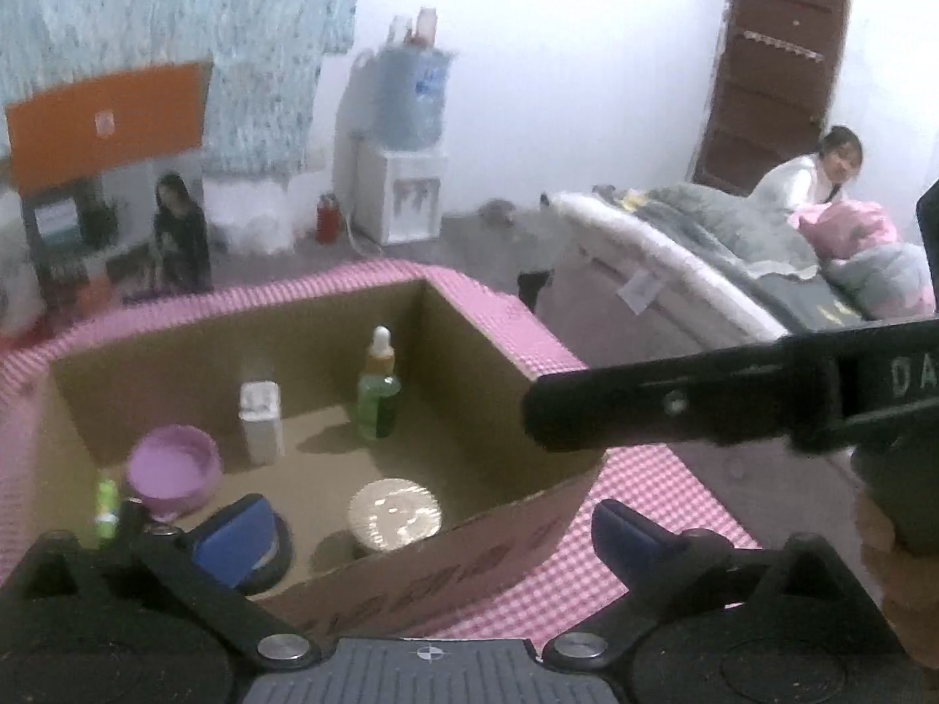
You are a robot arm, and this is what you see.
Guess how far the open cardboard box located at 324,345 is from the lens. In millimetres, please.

379

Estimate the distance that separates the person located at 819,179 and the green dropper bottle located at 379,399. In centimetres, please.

178.6

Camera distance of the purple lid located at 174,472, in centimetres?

32.9

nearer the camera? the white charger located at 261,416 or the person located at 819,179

white charger

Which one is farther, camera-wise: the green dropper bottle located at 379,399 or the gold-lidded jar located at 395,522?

green dropper bottle

